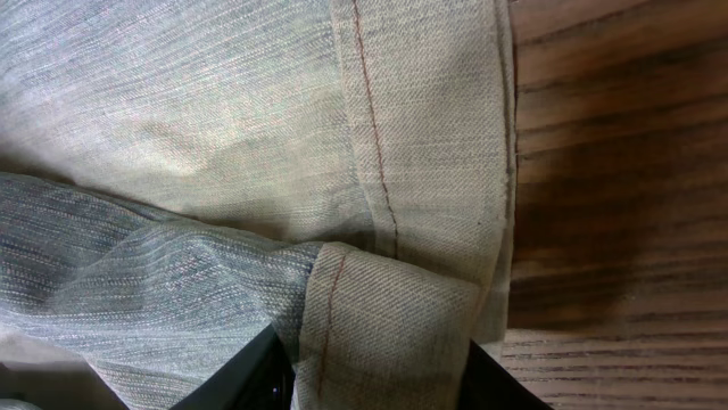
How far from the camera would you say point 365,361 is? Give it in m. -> about 0.08 m
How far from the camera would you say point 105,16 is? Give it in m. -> about 0.11 m
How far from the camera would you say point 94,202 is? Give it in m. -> about 0.13 m
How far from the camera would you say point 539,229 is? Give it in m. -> about 0.09 m
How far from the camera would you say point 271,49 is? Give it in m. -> about 0.09 m
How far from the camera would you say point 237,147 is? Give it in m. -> about 0.10 m
